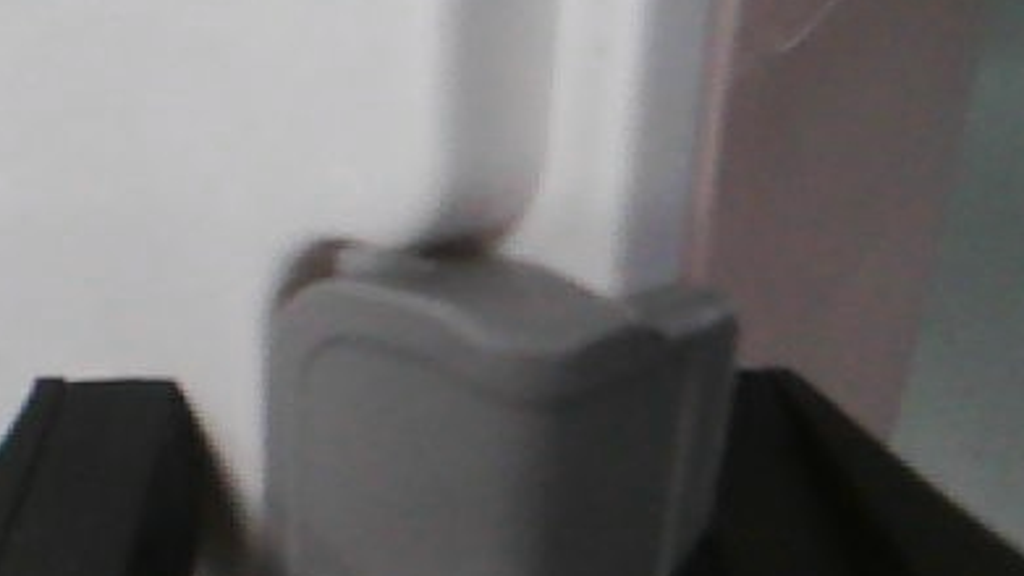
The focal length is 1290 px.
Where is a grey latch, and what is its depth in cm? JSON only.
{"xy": [498, 433], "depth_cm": 8.4}
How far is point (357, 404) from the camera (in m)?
0.093
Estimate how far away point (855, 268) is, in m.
0.136
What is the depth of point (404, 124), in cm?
9.4
